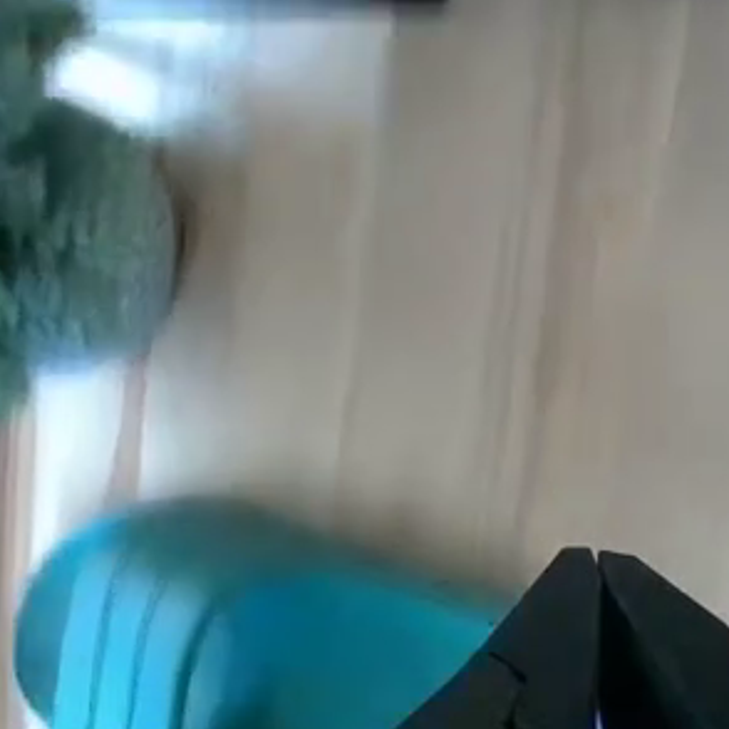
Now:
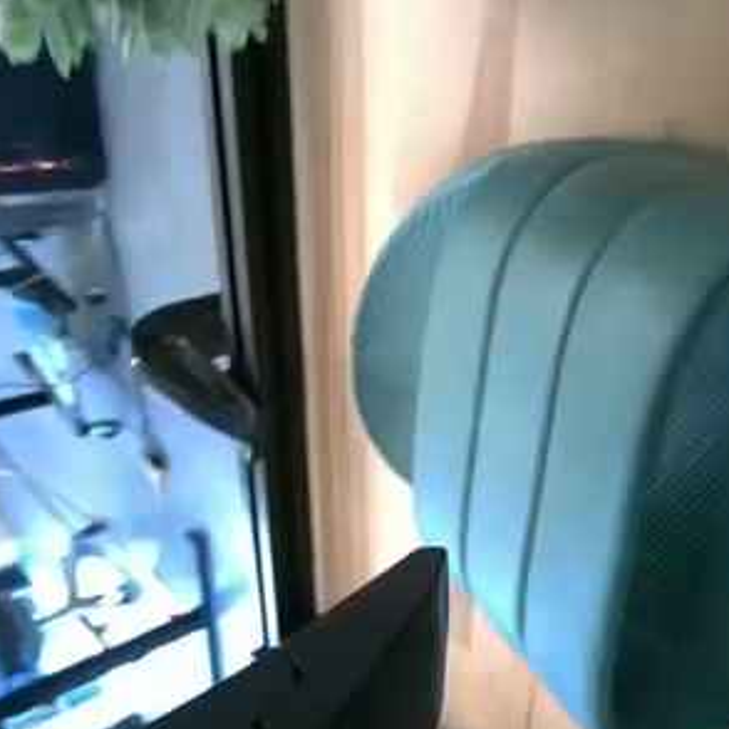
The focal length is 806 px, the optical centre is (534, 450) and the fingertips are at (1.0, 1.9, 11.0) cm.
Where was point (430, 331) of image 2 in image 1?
[68, 626]
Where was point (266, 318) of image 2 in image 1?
out of view
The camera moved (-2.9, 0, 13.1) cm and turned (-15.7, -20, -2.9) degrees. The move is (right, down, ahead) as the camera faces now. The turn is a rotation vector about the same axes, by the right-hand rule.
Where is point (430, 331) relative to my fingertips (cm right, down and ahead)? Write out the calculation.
Match in image 1: (68, 626)
Lens distortion: too large to triangulate
Estimated depth ≈ 15.4 cm
Right of the camera = (x - centre x) * depth / focal length = (430 - 534) * 15.4 / 806 = -2.0 cm
Down from the camera = (y - centre y) * depth / focal length = (331 - 450) * 15.4 / 806 = -2.3 cm
From the fingertips = (right, down, depth) - fingertips = (-2.0, -2.3, 15.4) - (1.0, 1.9, 11.0) = (-3.0, -4.2, 4.4) cm
Is that point where the fingertips would close? no
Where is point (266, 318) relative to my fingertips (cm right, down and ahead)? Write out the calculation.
Match in image 1: out of view, so can't triangulate
Estimated depth ≈ 28.2 cm
Right of the camera = (x - centre x) * depth / focal length = (266 - 534) * 28.2 / 806 = -9.4 cm
Down from the camera = (y - centre y) * depth / focal length = (318 - 450) * 28.2 / 806 = -4.6 cm
From the fingertips = (right, down, depth) - fingertips = (-9.4, -4.6, 28.2) - (1.0, 1.9, 11.0) = (-10.4, -6.5, 17.2) cm
Is that point where the fingertips would close? no
